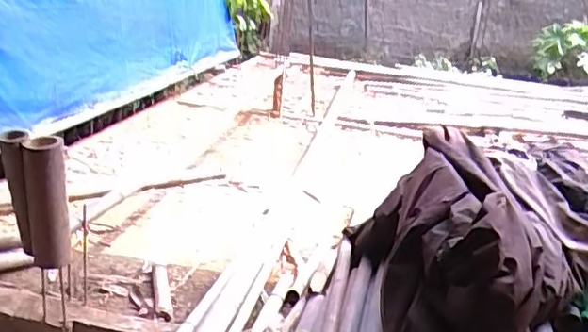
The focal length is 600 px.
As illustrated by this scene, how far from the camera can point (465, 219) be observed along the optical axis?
61.51 inches

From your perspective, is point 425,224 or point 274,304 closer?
point 425,224

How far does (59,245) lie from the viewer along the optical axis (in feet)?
5.354

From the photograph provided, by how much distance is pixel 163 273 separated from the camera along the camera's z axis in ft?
7.265

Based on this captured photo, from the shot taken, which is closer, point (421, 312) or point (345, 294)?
point (421, 312)

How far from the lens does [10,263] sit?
209.2cm

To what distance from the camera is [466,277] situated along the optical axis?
147.1cm

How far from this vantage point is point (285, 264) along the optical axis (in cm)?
244.4

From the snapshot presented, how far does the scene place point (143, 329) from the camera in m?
1.915

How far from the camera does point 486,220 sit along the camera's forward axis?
58.53 inches

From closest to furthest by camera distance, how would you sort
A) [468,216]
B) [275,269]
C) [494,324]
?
1. [494,324]
2. [468,216]
3. [275,269]

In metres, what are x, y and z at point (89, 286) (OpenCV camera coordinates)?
(-0.743, 0.436, 2.164)

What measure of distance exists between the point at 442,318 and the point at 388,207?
31.16 inches

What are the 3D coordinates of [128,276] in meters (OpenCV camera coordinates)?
(-0.616, 0.412, 2.221)

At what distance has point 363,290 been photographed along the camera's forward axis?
7.142ft

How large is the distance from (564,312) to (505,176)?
0.564 m

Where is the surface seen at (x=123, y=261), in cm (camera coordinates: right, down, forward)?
(-66.2, 37.2, 232.0)

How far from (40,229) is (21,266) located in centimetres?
56.1

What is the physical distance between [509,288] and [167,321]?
3.616 feet

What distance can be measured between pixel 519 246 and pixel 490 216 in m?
0.099

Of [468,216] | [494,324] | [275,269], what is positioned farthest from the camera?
[275,269]

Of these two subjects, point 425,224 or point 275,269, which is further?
point 275,269

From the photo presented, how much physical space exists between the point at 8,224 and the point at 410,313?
176.7cm
